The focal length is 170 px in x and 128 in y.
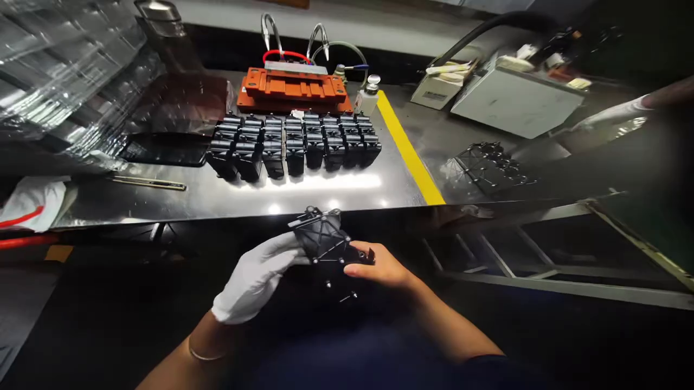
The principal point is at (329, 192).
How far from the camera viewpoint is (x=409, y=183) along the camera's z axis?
448 mm

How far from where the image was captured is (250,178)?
0.378 meters

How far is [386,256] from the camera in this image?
0.875 ft

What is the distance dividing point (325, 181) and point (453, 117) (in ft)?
1.965

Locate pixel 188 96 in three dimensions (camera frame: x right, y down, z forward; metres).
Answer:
(-0.393, -0.356, 0.476)

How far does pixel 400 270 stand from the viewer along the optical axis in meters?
0.252

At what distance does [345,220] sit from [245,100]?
52.02 inches

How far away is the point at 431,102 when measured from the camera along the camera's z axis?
2.053ft

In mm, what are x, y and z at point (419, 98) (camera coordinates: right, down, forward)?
(336, -459, 633)

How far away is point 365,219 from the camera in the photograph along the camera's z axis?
4.668 ft

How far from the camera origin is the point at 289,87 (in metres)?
0.457

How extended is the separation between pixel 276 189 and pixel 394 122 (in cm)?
46.7

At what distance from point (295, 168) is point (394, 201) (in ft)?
0.905

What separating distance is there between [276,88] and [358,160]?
0.334m

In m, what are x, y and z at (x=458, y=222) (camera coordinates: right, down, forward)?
(0.646, 0.201, 0.850)

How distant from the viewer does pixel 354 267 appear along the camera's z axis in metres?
0.231

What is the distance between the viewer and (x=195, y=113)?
474 millimetres
